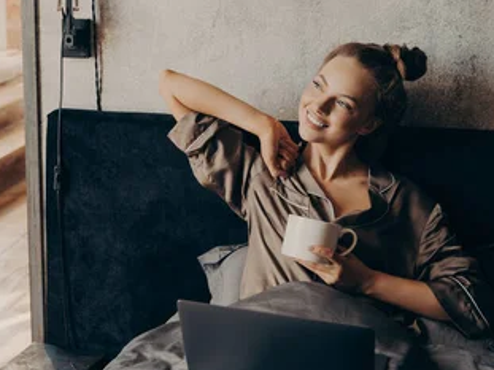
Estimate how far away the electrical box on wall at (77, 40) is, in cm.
227.1
